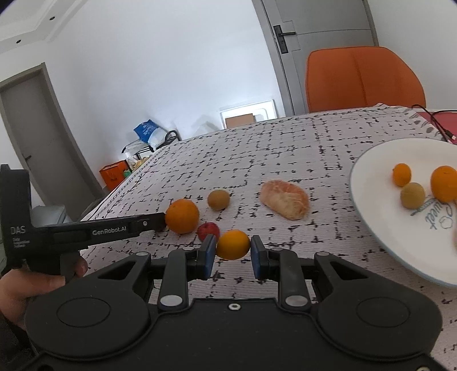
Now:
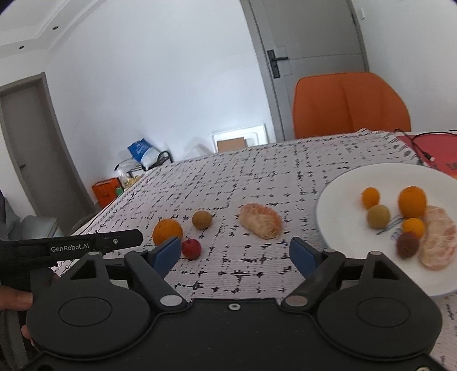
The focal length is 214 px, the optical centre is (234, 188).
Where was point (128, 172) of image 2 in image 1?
[136, 154]
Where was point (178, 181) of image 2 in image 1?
[189, 159]
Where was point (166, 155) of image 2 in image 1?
[173, 134]
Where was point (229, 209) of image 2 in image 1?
[247, 187]
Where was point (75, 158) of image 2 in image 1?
[81, 144]
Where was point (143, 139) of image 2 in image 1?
[149, 120]
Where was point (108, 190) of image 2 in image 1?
[116, 173]
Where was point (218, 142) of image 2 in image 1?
[227, 119]
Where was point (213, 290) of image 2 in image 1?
[237, 281]
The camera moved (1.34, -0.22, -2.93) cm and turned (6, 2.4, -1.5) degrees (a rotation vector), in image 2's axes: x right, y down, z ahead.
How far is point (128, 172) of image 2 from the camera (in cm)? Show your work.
Same point in image 1: (136, 154)
Lens distortion: too large to triangulate
Depth ≈ 199.6 cm
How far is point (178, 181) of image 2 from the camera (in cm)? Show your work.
Same point in image 1: (189, 159)
Lens distortion: small
Corrected for the turn = (189, 159) rotated by (-6, -2.4, 1.5) degrees = (180, 180)
Shift in x = 180 - 178 = 2 px, too small to triangulate
Depth ≈ 47.1 cm
